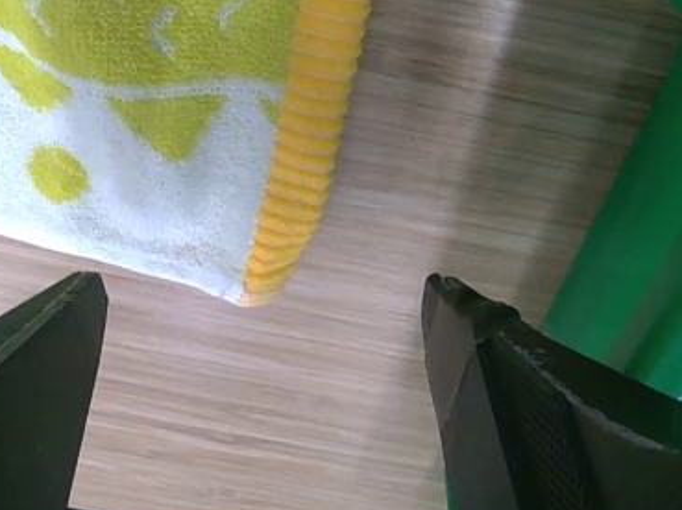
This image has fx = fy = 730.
Prompt: Find the left/right offset of the towel located at (x=45, y=2) relative to the tips of the gripper. (in millimeters)
Response: 42 millimeters left.

Prompt: How far does the hand have to reach forward to get level with the towel located at (x=45, y=2) in millimeters?
Response: Around 39 millimeters.

